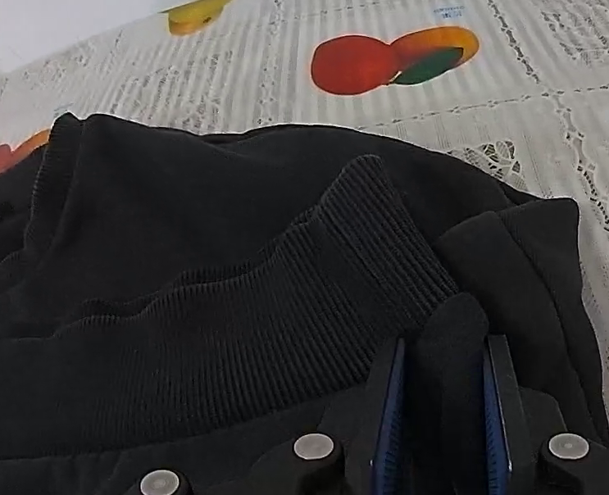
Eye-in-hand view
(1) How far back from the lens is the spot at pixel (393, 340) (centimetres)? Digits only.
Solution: 11.7
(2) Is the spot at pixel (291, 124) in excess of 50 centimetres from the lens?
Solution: No.
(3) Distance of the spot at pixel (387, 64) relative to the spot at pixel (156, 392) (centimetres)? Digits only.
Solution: 17.2
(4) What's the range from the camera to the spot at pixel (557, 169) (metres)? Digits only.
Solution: 0.160
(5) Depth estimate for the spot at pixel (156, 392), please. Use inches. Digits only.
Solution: 6.3
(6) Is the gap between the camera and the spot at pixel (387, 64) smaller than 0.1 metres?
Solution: No.
